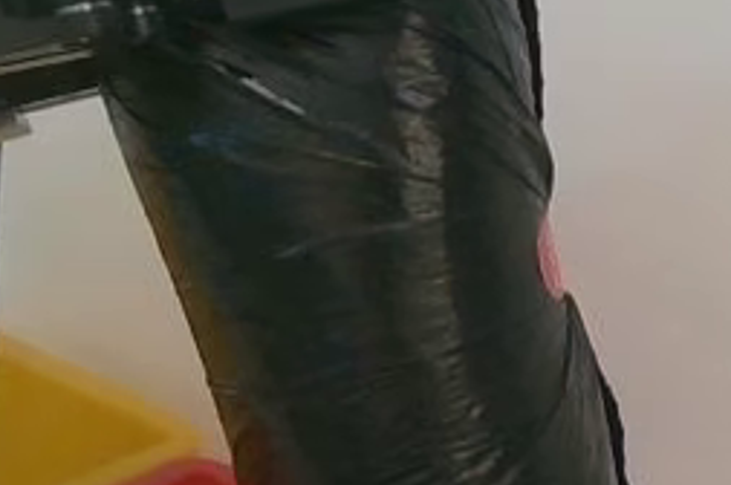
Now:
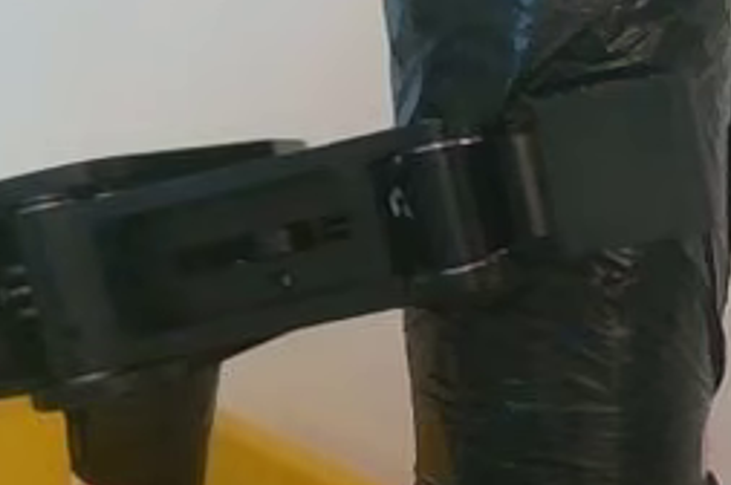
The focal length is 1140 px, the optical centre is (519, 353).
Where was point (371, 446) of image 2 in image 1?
[172, 371]
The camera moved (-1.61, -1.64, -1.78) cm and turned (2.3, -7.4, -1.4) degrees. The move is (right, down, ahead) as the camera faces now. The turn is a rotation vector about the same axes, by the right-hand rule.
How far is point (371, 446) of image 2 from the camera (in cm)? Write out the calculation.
In image 1: (172, 371)
Lens distortion: small
Corrected for the turn = (172, 371) rotated by (-2.3, 7.4, 1.4) degrees = (326, 409)
Shift in x = 326 - 371 = -45 px
Pixels from centre = 326 - 519 = -193 px
Depth = (focal length * move right - pixels from centre * move ahead) / shift = (1140 * (-1.61) - (-193) * (-1.78)) / (-45) = (-1835.4 - 343.54) / (-45) = -2178.94 / (-45) = 48.4 cm
